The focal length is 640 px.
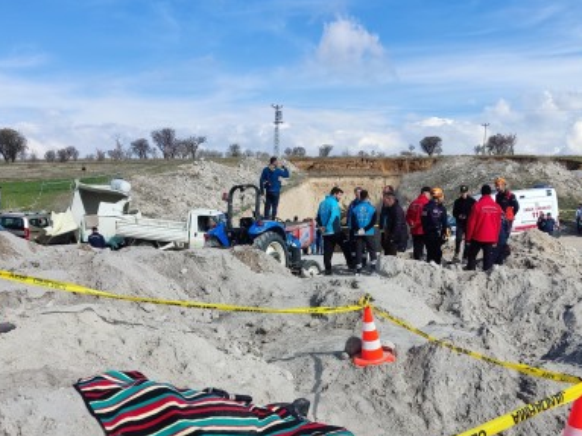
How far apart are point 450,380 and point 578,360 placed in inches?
60.4

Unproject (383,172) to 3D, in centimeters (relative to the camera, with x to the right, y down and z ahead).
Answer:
(772, -375, 5362)

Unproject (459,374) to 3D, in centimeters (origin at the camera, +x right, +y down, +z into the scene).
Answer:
(169, 156, 625)

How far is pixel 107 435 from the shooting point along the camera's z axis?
4.42 metres

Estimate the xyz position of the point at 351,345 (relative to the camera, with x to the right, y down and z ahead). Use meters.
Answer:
(0.65, 1.36, 6.75)

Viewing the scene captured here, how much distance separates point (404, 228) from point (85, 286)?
21.9 ft

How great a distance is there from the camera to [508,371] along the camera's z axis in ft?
20.4

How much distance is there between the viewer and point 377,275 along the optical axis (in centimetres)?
1062

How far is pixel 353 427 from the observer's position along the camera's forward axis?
5.84m

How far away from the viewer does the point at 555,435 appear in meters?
5.30

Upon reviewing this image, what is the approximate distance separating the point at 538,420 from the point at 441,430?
2.91ft

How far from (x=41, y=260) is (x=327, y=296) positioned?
4.69 m

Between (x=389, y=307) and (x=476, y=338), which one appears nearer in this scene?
(x=476, y=338)

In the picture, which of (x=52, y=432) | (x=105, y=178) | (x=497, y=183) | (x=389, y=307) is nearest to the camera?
(x=52, y=432)

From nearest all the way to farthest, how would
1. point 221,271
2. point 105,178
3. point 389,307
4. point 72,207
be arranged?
point 389,307
point 221,271
point 72,207
point 105,178

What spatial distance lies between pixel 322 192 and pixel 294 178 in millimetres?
3130

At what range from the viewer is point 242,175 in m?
49.9

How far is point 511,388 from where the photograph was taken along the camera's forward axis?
6.06 metres

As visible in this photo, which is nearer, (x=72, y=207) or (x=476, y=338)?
(x=476, y=338)

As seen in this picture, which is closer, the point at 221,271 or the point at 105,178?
the point at 221,271

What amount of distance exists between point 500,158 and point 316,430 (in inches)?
1865

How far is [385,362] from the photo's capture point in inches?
253

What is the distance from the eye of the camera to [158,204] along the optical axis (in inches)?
1368
